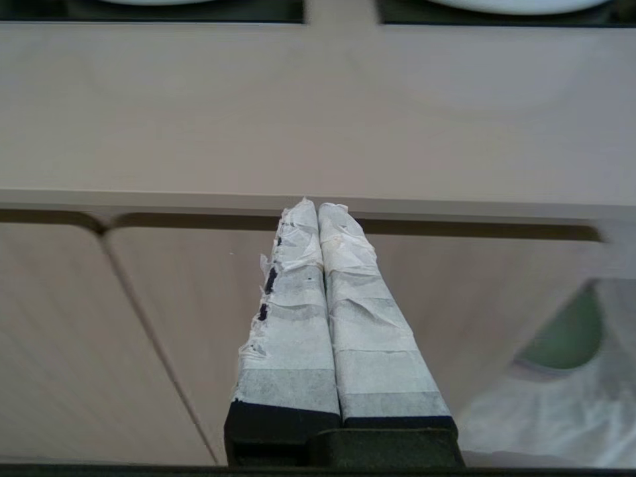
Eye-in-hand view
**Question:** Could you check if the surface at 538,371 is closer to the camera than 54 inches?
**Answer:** Yes

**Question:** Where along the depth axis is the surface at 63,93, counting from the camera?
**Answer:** 15 inches

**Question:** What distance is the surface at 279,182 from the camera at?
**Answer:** 12 inches

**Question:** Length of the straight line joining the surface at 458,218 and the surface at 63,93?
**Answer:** 14 inches

